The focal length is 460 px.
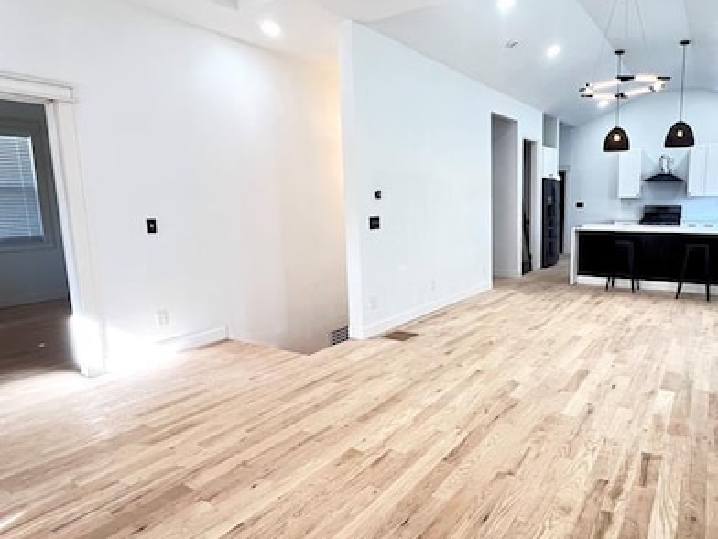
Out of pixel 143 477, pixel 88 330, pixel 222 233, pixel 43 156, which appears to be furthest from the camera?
pixel 43 156

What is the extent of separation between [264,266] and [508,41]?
3762 millimetres

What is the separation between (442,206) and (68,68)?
3.66 metres

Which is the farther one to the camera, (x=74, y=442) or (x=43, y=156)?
(x=43, y=156)

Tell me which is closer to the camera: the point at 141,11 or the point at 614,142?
the point at 141,11

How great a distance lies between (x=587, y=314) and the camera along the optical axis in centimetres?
492

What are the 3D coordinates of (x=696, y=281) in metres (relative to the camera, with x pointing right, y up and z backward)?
(4.77, -0.16, -5.70)

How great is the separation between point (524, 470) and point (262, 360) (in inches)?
99.2

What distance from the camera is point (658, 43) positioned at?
563 cm

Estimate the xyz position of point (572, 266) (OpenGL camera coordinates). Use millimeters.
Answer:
(3456, 46, -6851)

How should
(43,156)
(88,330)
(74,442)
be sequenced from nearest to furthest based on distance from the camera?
(74,442)
(88,330)
(43,156)

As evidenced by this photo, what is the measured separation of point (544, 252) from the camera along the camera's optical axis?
28.1ft

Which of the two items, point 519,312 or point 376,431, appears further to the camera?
point 519,312

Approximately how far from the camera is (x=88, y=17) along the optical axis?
12.4ft

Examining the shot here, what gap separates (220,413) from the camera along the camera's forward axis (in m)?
3.06

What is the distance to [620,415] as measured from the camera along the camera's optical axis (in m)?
2.52

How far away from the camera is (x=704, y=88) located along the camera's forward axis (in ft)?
25.1

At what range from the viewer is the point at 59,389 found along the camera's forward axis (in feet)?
12.3

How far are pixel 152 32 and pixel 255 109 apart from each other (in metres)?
1.03

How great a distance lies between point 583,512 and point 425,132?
14.2 ft

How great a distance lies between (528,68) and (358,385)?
509cm

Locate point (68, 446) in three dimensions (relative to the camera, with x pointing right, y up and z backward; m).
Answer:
(-1.54, -0.98, -2.83)

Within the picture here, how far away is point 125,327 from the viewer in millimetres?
4086
